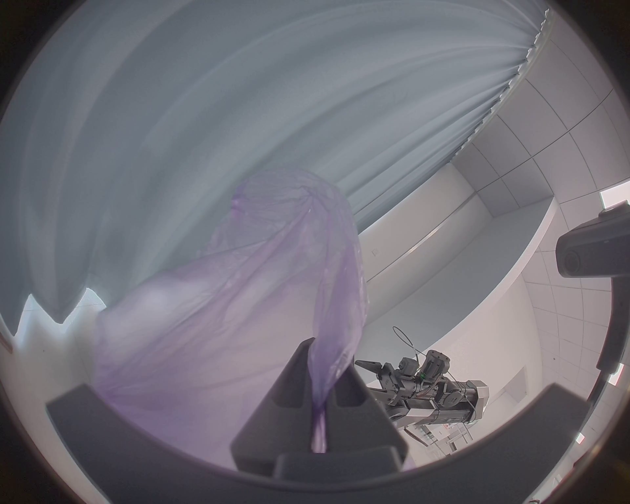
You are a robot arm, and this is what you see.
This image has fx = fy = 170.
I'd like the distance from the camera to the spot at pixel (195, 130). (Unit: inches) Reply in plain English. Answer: The spot at pixel (195, 130) lies at roughly 8.9 inches from the camera.
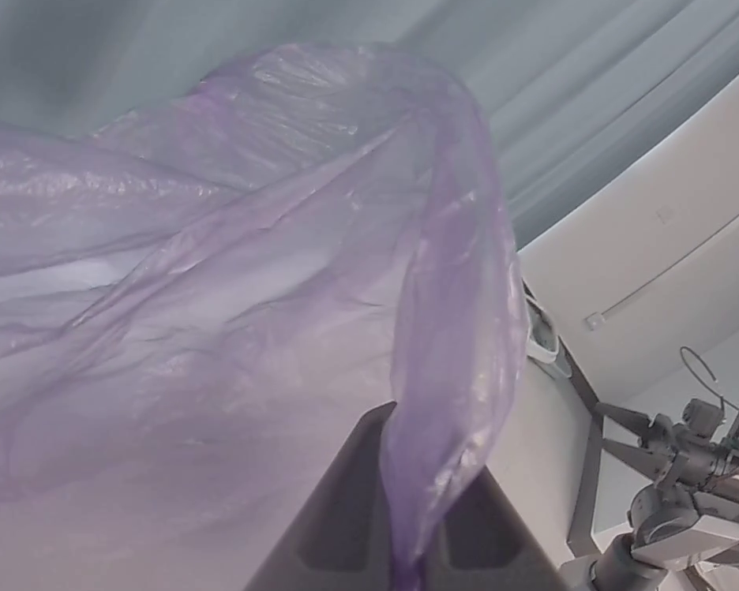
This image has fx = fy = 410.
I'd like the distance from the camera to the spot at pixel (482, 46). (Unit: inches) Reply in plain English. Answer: The spot at pixel (482, 46) lies at roughly 20.4 inches from the camera.
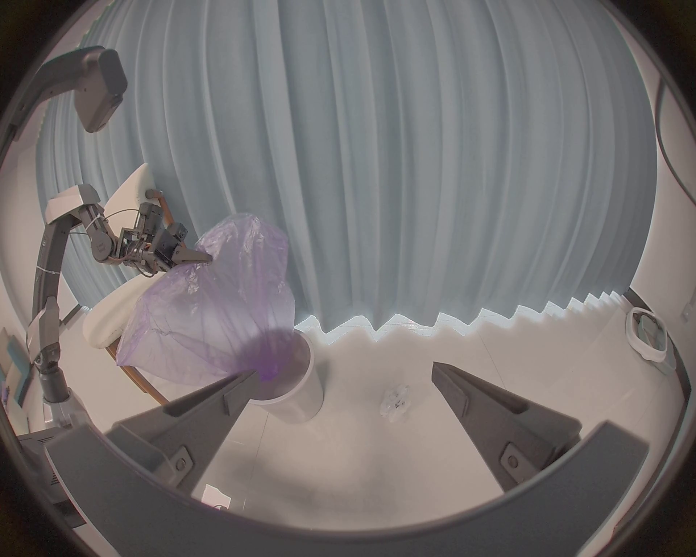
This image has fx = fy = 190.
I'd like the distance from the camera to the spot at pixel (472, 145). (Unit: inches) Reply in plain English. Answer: The spot at pixel (472, 145) lies at roughly 15.2 inches from the camera.
